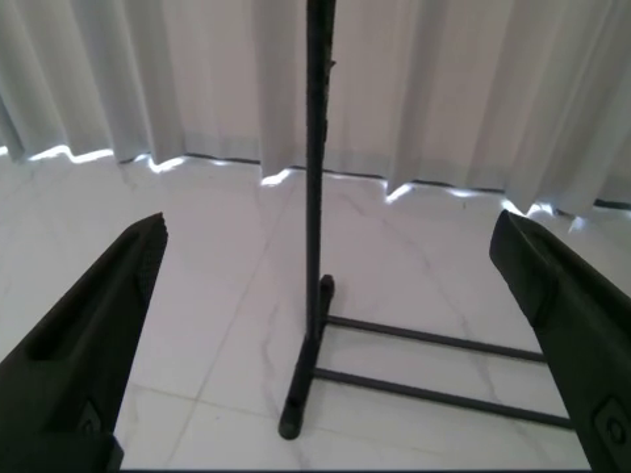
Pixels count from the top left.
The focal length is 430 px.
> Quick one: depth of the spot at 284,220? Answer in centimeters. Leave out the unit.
128.5
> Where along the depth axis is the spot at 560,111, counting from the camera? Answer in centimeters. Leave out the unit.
115.9
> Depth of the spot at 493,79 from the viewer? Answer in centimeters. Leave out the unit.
118.0
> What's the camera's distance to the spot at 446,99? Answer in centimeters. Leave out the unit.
124.8
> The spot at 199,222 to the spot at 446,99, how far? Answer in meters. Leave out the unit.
0.807
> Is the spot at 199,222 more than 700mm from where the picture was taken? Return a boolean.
true
